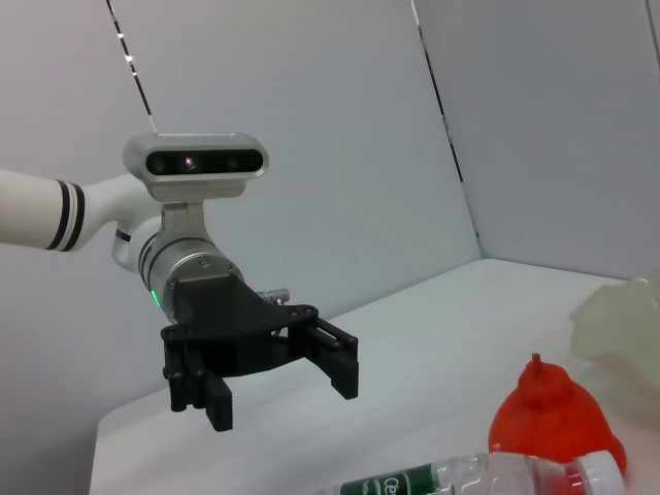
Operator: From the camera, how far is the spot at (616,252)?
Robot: It's 27.7 inches away.
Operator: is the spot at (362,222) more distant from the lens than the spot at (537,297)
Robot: Yes.
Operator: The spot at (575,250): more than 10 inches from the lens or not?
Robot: Yes.
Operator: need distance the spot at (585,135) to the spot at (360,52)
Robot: The distance is about 13.9 inches.
